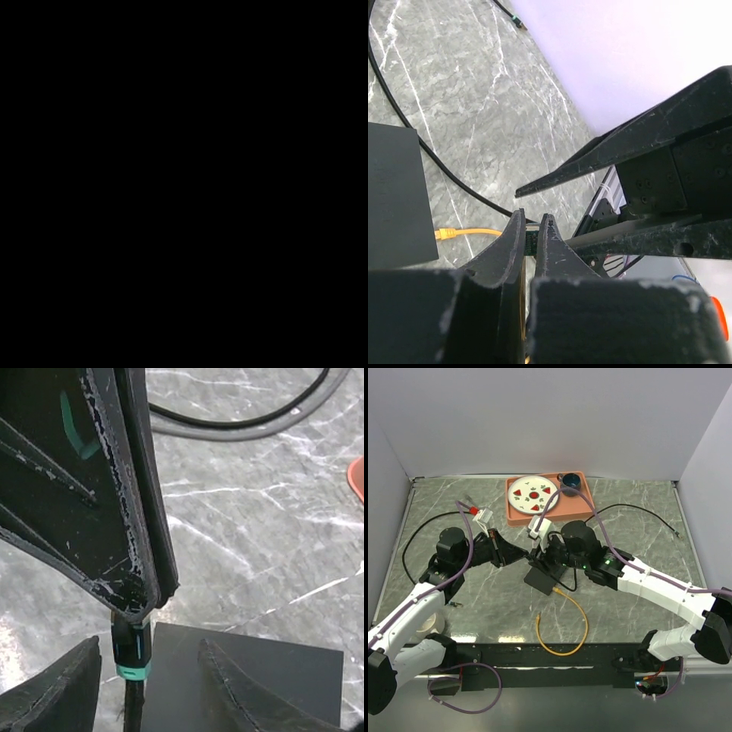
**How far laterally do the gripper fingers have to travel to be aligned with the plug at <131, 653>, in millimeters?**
5 millimeters to the left

